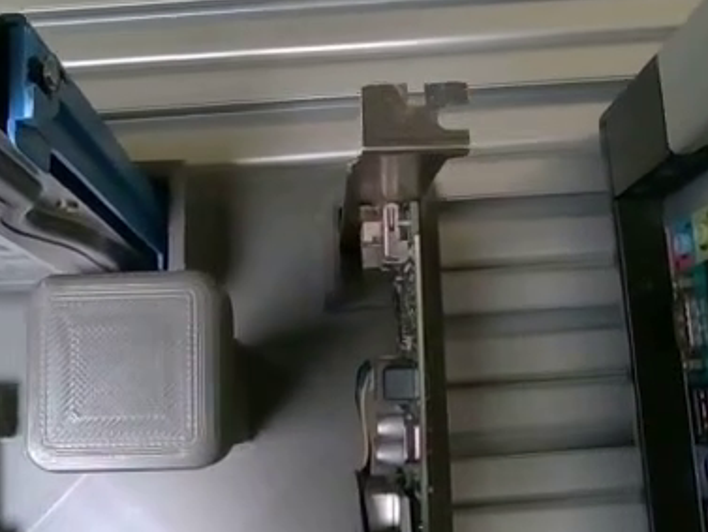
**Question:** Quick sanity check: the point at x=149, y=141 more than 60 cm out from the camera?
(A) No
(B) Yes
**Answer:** A

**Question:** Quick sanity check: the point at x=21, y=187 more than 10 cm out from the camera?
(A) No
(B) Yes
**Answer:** B

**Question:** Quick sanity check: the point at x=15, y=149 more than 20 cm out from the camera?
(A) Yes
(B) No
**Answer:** B

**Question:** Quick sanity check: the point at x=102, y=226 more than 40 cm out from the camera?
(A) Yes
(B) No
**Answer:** B

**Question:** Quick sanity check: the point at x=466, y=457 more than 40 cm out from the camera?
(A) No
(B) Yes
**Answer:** A

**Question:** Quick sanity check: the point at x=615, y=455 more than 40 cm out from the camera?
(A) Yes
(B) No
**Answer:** B

